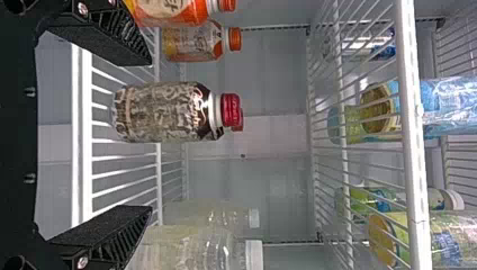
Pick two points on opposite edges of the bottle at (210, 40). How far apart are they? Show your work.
Physical size ≈ 12.9 cm
Edge pixels: (162, 47), (241, 36)
Size in the image = √((241 − 162)² + (47 − 36)²) = 80 px
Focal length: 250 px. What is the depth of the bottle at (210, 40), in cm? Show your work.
Distance from the camera = focal length × physical size ÷ size in the image = 250 × 12.9 ÷ 80 = 40.3 cm
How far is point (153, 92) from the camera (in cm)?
24.9
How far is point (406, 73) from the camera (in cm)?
19.9
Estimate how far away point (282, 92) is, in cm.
54.9
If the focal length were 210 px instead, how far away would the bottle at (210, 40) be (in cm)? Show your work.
Distance from the camera = focal length × physical size ÷ size in the image = 210 × 12.9 ÷ 80 = 33.9 cm
